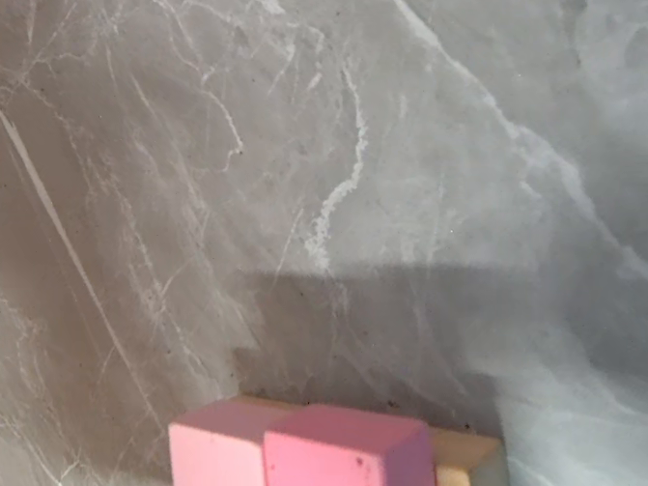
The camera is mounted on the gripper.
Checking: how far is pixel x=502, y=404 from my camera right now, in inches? It's about 5 in away.
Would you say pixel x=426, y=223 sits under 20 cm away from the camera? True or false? True
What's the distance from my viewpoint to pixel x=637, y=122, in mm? Around 101 mm.
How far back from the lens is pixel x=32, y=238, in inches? Maybe 10 in.
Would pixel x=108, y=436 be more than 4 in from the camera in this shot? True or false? True
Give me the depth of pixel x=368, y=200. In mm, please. 140 mm or so.
